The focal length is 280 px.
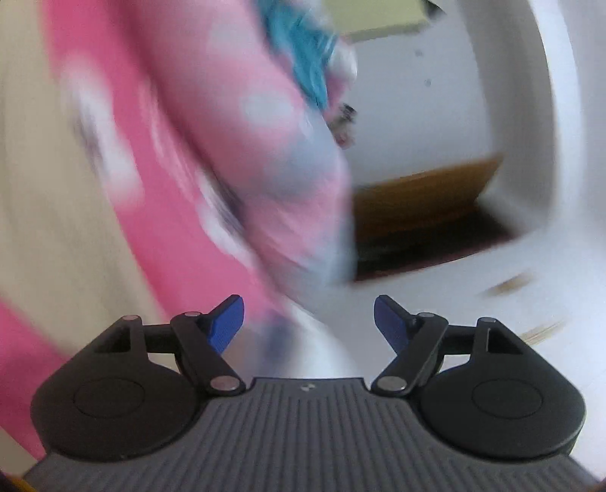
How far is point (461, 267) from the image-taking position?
1.758 m

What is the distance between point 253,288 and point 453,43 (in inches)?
98.95

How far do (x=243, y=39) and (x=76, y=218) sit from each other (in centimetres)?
40.9

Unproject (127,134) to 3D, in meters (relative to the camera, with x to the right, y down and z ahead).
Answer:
(-0.268, -0.159, 0.341)

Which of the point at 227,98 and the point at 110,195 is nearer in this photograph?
the point at 110,195

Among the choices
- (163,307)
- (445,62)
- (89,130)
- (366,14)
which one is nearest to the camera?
(89,130)

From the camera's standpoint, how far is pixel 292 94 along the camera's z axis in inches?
20.87

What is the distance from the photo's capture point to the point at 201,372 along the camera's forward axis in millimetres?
61

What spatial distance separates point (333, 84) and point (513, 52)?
2453mm

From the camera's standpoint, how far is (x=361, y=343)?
149.5 cm

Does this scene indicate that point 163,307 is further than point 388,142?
No

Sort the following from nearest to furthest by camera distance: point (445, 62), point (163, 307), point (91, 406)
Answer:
point (91, 406)
point (163, 307)
point (445, 62)

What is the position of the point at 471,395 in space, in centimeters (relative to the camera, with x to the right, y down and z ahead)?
(3.7, 3.5, 4.9)

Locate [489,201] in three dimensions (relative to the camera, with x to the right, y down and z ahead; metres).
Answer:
(1.760, -0.382, 2.324)

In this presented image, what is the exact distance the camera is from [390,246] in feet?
7.781

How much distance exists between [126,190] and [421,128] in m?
2.367

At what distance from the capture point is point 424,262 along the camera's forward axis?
1.963 metres

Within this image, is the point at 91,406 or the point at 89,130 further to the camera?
the point at 89,130

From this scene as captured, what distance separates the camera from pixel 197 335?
81 millimetres

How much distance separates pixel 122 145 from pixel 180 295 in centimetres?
24.5

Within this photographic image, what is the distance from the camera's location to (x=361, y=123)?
7.142ft

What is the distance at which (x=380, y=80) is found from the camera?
78.33 inches

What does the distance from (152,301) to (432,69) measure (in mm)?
2516
